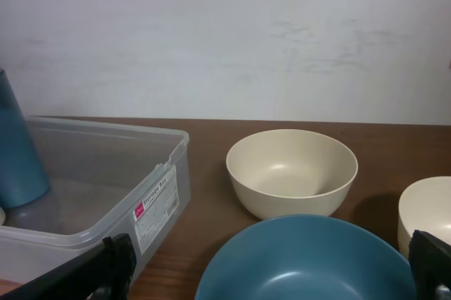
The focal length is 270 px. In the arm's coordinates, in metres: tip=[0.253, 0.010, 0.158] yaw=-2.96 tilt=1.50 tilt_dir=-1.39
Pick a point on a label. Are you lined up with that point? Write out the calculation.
Label: pixel (153, 212)
Where the gripper would land, going straight down: below the image
Error right in the image ≈ -0.111 m
Error up in the image ≈ 0.138 m
Image right, in the arm's axes = (cos(yaw), sin(yaw)) = (cos(-2.96), sin(-2.96)) = (-0.984, -0.181)
Image up, in the arm's axes = (-sin(yaw), cos(yaw)) = (0.181, -0.984)
Move = error right * image right + error up * image up = -0.111 * (-0.984, -0.181) + 0.138 * (0.181, -0.984) = (0.134, -0.116) m
New position = tip + move = (0.253, 0.010) + (0.134, -0.116) = (0.387, -0.106) m
Length of the move = sqrt(0.134^2 + (-0.116)^2) = 0.177 m
Lined up (within 0.02 m)? 0.177 >= 0.02, so no
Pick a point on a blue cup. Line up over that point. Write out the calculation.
Blue cup: pixel (25, 183)
Where the gripper would land, going straight down: below the image
Error right in the image ≈ -0.323 m
Error up in the image ≈ 0.227 m
Image right, in the arm's axes = (cos(yaw), sin(yaw)) = (cos(-2.96), sin(-2.96)) = (-0.984, -0.181)
Image up, in the arm's axes = (-sin(yaw), cos(yaw)) = (0.181, -0.984)
Move = error right * image right + error up * image up = -0.323 * (-0.984, -0.181) + 0.227 * (0.181, -0.984) = (0.359, -0.165) m
New position = tip + move = (0.253, 0.010) + (0.359, -0.165) = (0.612, -0.155) m
Length of the move = sqrt(0.359^2 + (-0.165)^2) = 0.395 m
Lined up before the move (within 0.02 m)? 0.395 >= 0.02, so no
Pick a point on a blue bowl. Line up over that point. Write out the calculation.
Blue bowl: pixel (301, 257)
Where the gripper would land, going straight down: below the image
Error right in the image ≈ 0.036 m
Error up in the image ≈ 0.114 m
Image right, in the arm's axes = (cos(yaw), sin(yaw)) = (cos(-2.96), sin(-2.96)) = (-0.984, -0.181)
Image up, in the arm's axes = (-sin(yaw), cos(yaw)) = (0.181, -0.984)
Move = error right * image right + error up * image up = 0.036 * (-0.984, -0.181) + 0.114 * (0.181, -0.984) = (-0.015, -0.119) m
New position = tip + move = (0.253, 0.010) + (-0.015, -0.119) = (0.238, -0.109) m
Length of the move = sqrt((-0.015)^2 + (-0.119)^2) = 0.120 m
Lined up before the move (within 0.02 m)? 0.120 >= 0.02, so no
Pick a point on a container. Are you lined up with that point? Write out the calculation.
Container: pixel (115, 165)
Where the gripper would land, going straight down: below the image
Error right in the image ≈ -0.211 m
Error up in the image ≈ 0.254 m
Image right, in the arm's axes = (cos(yaw), sin(yaw)) = (cos(-2.96), sin(-2.96)) = (-0.984, -0.181)
Image up, in the arm's axes = (-sin(yaw), cos(yaw)) = (0.181, -0.984)
Move = error right * image right + error up * image up = -0.211 * (-0.984, -0.181) + 0.254 * (0.181, -0.984) = (0.254, -0.212) m
New position = tip + move = (0.253, 0.010) + (0.254, -0.212) = (0.507, -0.202) m
Length of the move = sqrt(0.254^2 + (-0.212)^2) = 0.331 m
Lined up (within 0.02 m)? 0.331 >= 0.02, so no
